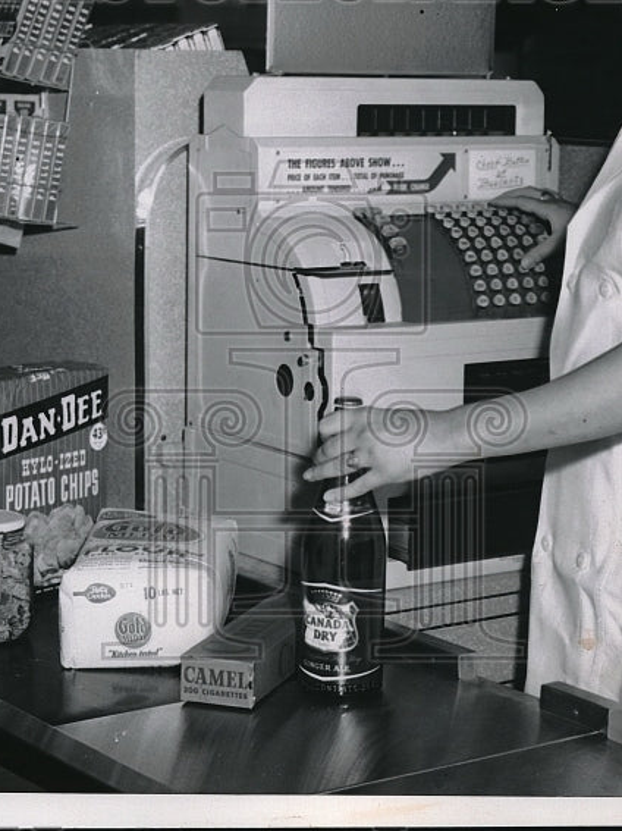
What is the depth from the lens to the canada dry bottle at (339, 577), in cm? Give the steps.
Edge pixels: (337, 478), (337, 702)
True span across the line of sight ≈ 26.7 cm
Apparent span = 702 − 478 = 224 px
Focal length ≈ 1470 px
Distance = focal length × true span ÷ apparent span = 1470 × 26.7 ÷ 224 = 175.2 cm
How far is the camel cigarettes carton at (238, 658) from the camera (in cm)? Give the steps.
Edge pixels: (180, 697), (298, 612)
True span across the line of sight ≈ 17.3 cm
Apparent span = √((298 − 180)² + (697 − 612)²) = 145 px
Distance = focal length × true span ÷ apparent span = 1470 × 17.3 ÷ 145 = 175.4 cm
